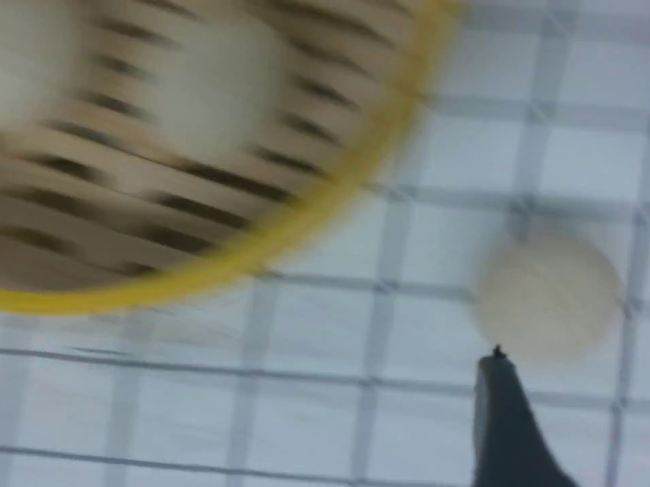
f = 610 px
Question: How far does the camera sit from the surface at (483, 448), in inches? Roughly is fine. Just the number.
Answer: 3

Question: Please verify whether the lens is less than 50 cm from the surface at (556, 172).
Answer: Yes

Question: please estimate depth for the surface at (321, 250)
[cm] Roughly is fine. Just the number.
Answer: 26

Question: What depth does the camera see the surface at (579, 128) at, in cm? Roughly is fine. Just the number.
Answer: 25

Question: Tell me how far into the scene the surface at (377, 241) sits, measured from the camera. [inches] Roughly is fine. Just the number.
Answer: 10

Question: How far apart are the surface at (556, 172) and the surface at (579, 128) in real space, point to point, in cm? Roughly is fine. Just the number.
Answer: 2

